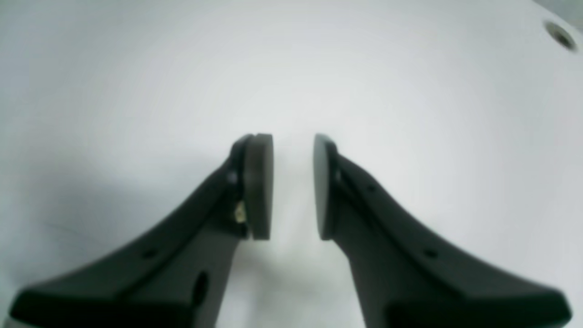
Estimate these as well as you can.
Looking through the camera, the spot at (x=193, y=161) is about 17.9 cm away.
